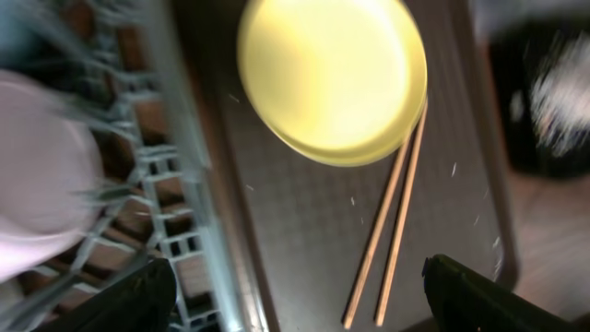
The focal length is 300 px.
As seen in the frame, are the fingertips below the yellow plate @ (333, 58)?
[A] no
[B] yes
B
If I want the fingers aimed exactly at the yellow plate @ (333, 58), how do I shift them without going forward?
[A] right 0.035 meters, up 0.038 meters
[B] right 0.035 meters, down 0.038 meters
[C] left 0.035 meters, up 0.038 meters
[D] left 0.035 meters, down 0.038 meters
A
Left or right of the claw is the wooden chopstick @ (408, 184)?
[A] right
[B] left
A
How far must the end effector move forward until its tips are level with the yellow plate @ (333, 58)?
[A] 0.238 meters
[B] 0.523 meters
A
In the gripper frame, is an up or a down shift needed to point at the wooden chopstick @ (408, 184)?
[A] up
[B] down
B
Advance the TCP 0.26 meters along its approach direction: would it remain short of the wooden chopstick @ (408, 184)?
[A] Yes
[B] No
B
